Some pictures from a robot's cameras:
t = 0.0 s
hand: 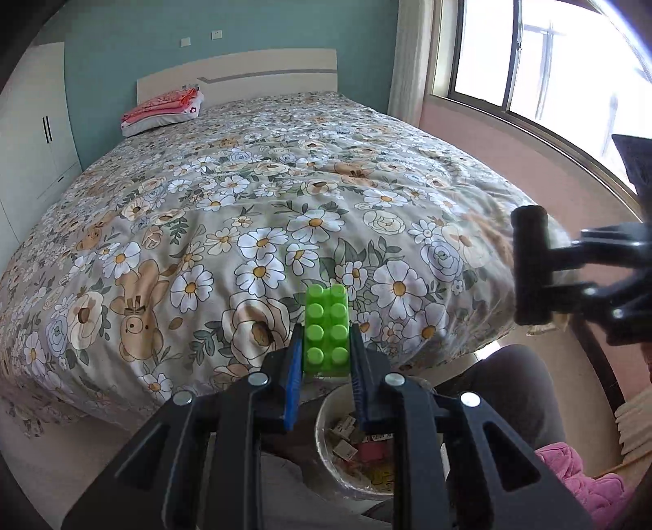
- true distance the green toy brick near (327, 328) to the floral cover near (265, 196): 39.6 centimetres.
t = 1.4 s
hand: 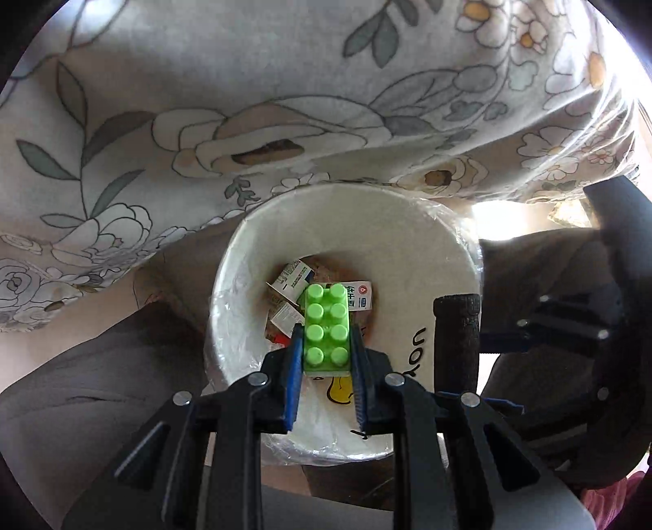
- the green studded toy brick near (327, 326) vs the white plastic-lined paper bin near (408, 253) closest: The green studded toy brick.
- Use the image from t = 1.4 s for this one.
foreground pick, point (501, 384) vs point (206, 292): Point (501, 384).
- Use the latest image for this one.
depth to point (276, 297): 40.4 centimetres.
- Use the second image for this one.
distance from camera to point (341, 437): 20.2 centimetres.
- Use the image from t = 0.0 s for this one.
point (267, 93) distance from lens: 168.6 centimetres.
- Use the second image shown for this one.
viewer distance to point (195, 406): 6.3 centimetres.
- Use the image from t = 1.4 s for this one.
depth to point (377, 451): 18.6 centimetres.
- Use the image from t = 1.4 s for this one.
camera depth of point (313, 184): 19.5 centimetres.
